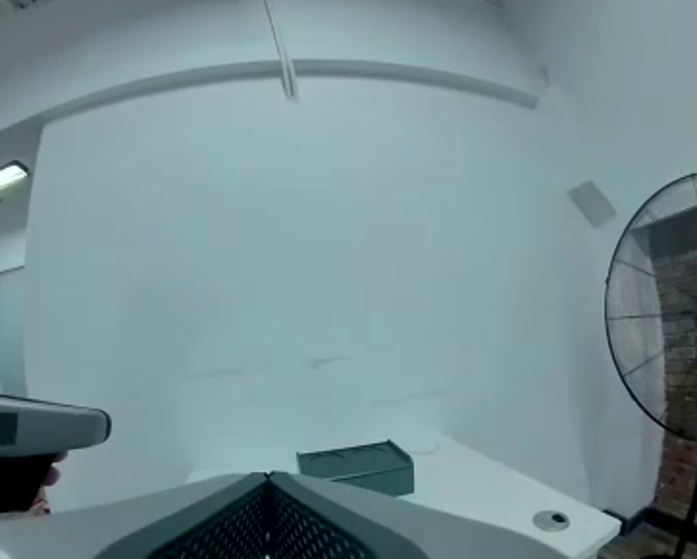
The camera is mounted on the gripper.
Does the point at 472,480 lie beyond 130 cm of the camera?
no
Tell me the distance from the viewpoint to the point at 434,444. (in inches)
Close to 31.1 in.
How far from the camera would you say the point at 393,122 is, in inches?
Estimated at 43.2 in.
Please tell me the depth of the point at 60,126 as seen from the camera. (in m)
Roughly 0.787 m.
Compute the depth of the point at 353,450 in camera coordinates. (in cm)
Its depth is about 64.3 cm.
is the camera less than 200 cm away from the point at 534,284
yes
